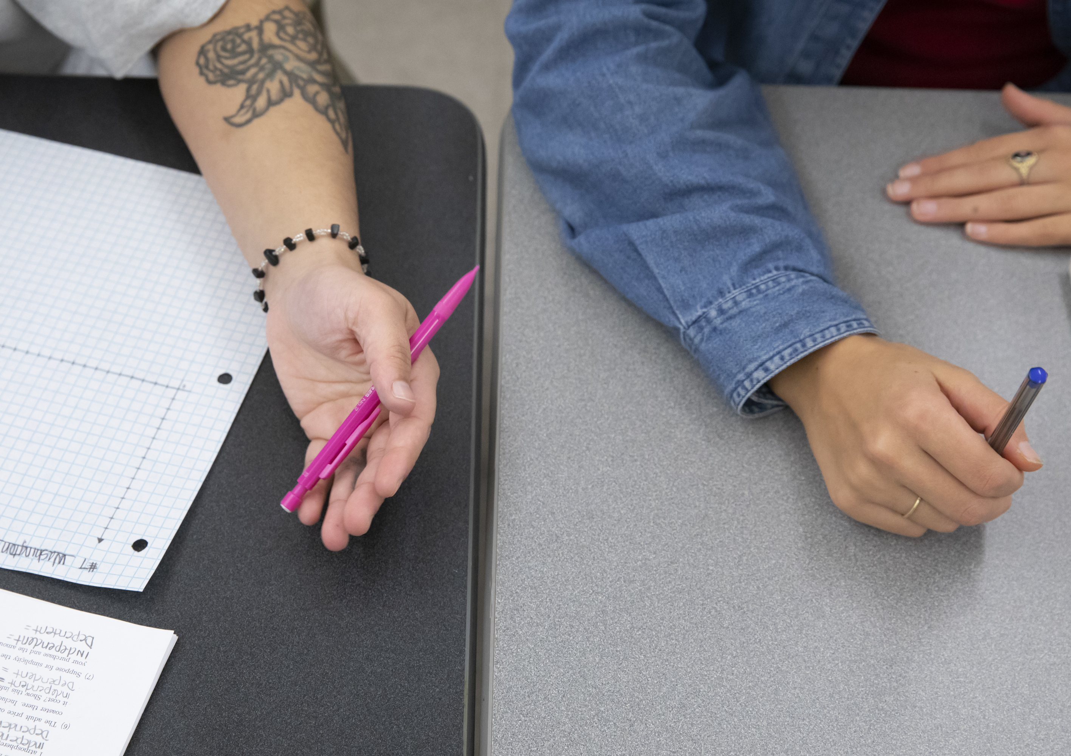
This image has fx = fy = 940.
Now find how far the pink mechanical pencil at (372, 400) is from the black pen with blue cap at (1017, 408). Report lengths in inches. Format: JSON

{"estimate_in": 11.4}

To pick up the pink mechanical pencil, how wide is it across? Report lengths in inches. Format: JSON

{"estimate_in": 0.3}

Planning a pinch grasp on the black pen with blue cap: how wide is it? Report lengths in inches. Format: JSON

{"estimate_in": 0.3}

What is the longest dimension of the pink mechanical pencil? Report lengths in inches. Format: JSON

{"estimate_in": 5.9}

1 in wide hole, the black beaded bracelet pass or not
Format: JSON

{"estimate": false}

